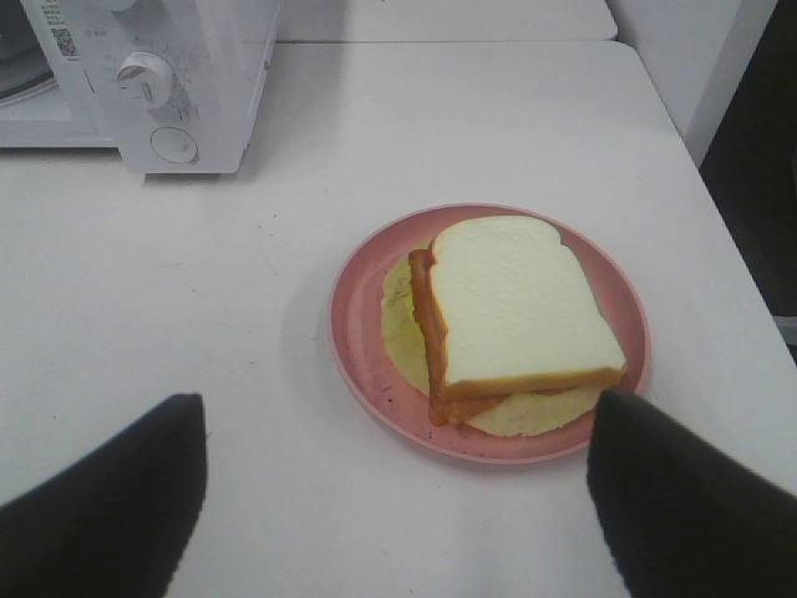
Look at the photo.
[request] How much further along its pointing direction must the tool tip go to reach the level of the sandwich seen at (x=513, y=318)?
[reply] That'd be 0.24 m.
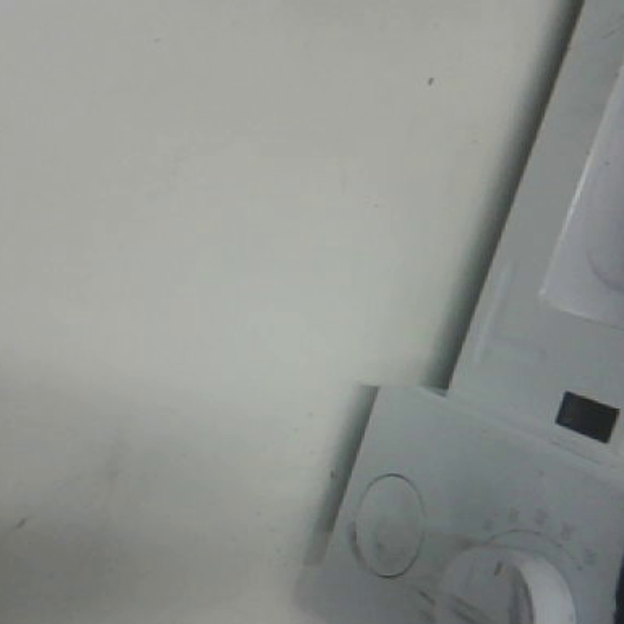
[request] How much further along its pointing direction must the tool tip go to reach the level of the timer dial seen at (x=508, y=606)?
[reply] That'd be 0.08 m.
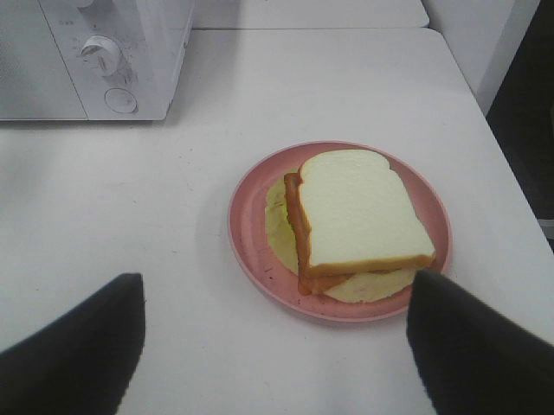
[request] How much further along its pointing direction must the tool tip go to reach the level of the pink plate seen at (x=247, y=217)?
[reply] That'd be 0.29 m.
